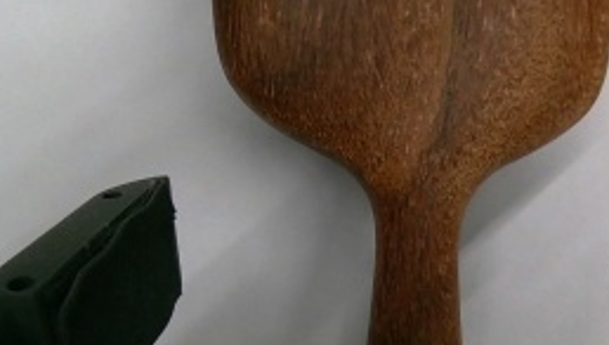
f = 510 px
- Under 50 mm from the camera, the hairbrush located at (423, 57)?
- No
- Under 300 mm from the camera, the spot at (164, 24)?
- Yes
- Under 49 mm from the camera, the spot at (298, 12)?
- No
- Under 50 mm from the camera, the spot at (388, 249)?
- No
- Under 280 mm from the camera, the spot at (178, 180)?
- Yes
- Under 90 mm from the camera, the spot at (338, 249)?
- No
